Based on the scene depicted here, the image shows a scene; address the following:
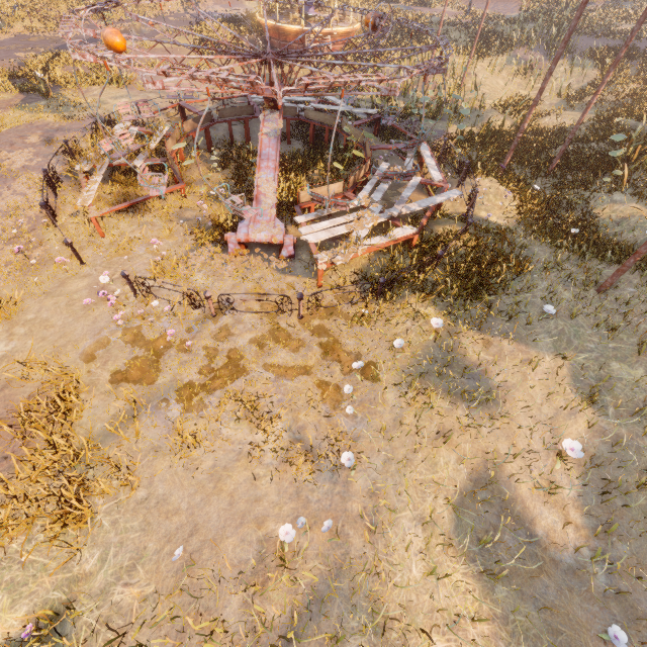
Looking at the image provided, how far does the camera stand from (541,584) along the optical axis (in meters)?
4.70

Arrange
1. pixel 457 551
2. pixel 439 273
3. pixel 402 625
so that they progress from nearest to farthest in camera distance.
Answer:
pixel 402 625, pixel 457 551, pixel 439 273

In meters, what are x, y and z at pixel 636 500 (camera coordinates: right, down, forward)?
(5.14, 2.92, 5.32)

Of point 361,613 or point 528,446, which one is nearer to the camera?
point 361,613

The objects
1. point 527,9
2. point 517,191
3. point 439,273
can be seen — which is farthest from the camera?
point 527,9

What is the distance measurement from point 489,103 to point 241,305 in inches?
762

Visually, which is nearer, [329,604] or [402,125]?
[329,604]

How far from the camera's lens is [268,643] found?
3941mm

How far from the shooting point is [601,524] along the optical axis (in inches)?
201

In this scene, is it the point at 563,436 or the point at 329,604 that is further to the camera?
the point at 563,436

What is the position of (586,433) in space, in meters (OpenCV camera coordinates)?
(4.87, 2.03, 5.98)

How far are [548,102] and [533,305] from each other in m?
19.5

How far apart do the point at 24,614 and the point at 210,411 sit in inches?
136

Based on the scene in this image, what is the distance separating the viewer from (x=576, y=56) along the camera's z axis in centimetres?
1978

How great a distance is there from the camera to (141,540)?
4777mm

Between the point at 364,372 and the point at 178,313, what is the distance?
438cm

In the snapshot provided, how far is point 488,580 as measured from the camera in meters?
4.60

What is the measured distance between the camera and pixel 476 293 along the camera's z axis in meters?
8.07

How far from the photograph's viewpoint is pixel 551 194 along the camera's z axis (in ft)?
40.7

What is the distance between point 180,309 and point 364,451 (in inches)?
202

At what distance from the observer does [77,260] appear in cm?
835

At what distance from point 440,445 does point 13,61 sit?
93.0 feet

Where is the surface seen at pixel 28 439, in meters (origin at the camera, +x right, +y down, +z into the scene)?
(-5.02, 1.97, 5.51)
